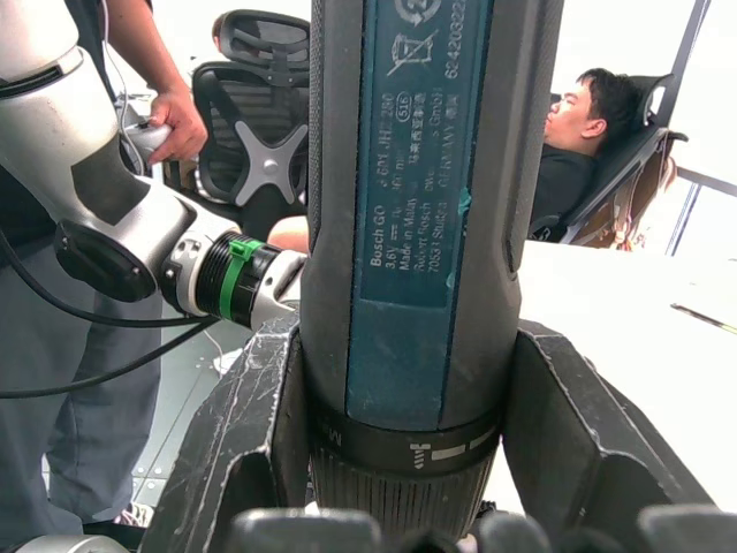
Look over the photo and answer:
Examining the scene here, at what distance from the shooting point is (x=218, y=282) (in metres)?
0.268

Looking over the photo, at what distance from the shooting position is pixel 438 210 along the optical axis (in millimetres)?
61

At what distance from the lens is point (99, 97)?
0.841ft

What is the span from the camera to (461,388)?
0.070 m

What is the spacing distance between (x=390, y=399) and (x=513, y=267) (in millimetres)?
27

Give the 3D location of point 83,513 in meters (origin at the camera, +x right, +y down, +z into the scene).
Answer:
(-0.527, 0.439, 0.829)

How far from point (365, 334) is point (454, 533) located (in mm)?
47

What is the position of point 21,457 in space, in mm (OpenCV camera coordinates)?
(-473, 248, 611)

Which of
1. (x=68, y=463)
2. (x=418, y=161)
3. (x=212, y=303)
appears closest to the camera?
(x=418, y=161)

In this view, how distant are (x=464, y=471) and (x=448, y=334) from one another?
2.8cm

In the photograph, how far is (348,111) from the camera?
6.2cm

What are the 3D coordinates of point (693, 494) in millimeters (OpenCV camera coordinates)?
(38, 26, 53)

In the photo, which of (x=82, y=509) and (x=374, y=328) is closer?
(x=374, y=328)

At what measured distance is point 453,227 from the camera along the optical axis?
2.43 inches

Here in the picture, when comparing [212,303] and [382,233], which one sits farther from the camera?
[212,303]

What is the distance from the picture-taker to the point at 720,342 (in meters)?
0.440

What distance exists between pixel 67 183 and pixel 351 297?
0.845 ft

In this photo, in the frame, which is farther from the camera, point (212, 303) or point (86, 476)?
point (86, 476)

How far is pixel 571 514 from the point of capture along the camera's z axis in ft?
0.200

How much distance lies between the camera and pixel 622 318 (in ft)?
1.526

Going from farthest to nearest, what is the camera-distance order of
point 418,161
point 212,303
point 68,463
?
point 68,463, point 212,303, point 418,161

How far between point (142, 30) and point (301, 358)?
767 millimetres

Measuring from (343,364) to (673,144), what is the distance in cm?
134.7
